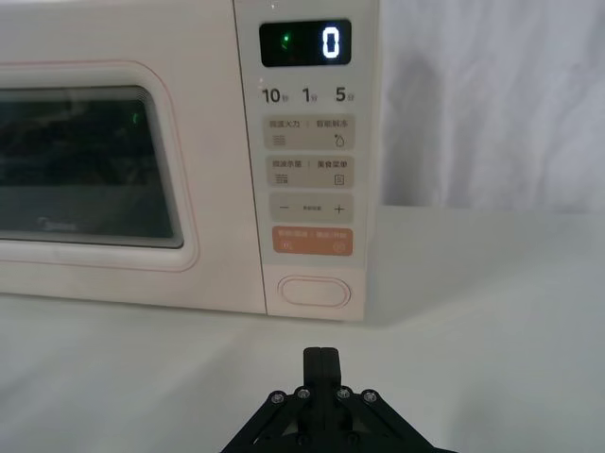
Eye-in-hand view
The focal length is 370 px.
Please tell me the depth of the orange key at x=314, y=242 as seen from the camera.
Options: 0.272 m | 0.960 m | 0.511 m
0.272 m
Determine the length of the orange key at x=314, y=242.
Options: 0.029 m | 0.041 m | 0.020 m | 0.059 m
0.059 m
